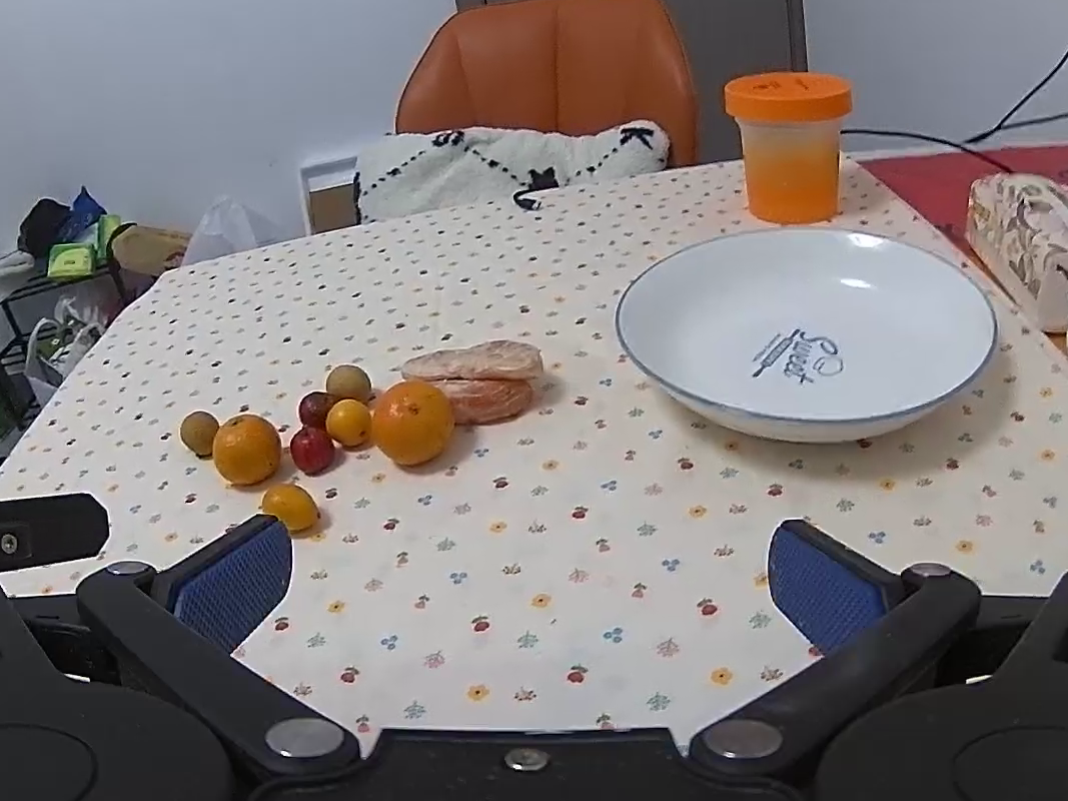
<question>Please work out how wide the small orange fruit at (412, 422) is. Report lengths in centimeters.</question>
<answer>It measures about 4.0 centimeters.</answer>
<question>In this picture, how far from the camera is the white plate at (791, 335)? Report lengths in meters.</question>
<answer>I'd estimate 0.407 meters.</answer>
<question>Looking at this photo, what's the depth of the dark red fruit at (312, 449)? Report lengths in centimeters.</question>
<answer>About 37.4 centimeters from the camera.</answer>
